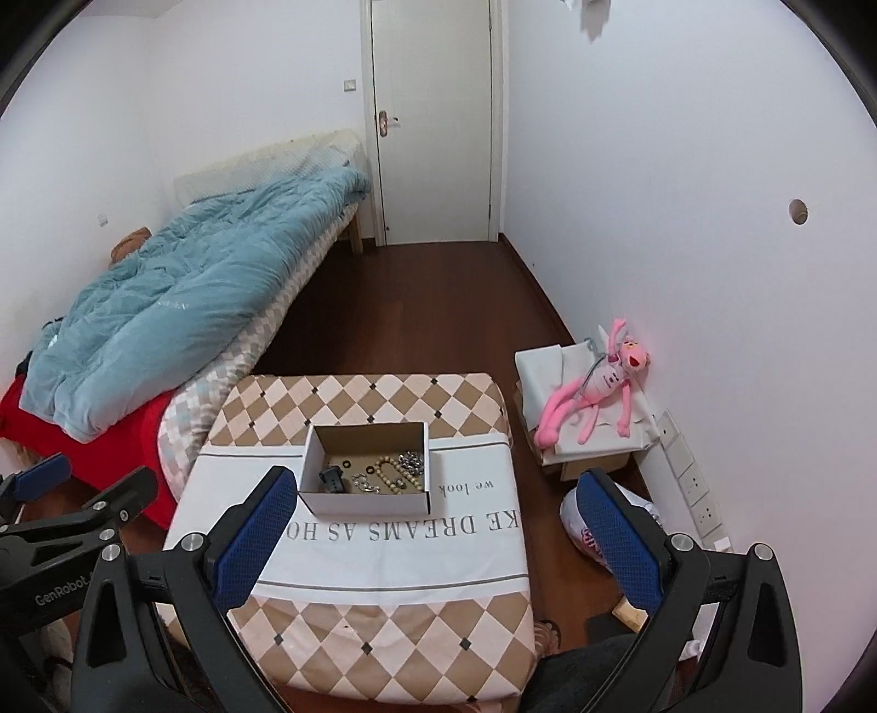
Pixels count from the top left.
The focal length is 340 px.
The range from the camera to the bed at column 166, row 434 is 52 cm.
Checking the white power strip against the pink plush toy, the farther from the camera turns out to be the pink plush toy.
